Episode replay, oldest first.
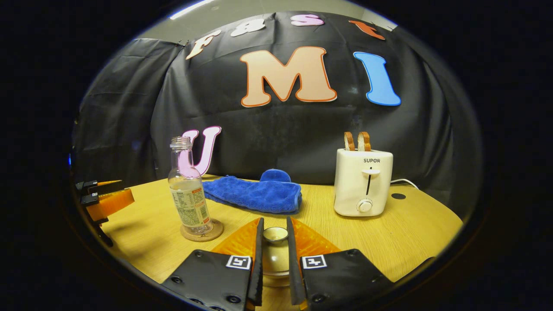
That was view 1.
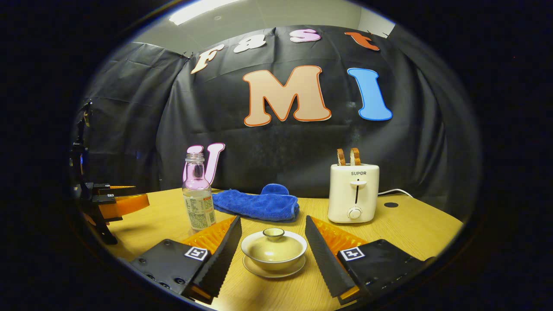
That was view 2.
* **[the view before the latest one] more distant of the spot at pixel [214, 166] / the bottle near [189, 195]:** the spot at pixel [214, 166]
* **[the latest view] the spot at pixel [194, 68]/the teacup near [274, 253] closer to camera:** the teacup near [274, 253]
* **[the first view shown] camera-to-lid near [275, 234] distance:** 11.1 centimeters
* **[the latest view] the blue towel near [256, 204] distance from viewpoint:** 40.7 centimeters
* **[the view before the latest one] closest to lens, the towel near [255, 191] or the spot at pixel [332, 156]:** the towel near [255, 191]
